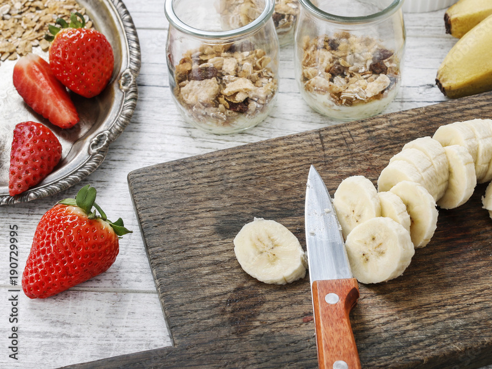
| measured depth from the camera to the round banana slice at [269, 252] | 0.378 meters |
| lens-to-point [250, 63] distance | 0.431 meters |
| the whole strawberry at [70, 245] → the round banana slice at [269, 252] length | 0.087 meters |
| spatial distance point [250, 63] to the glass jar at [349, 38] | 0.052 meters |
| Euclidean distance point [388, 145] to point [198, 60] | 0.106 meters |
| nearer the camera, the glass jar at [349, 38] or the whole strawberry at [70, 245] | the whole strawberry |
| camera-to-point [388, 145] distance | 0.431 meters |
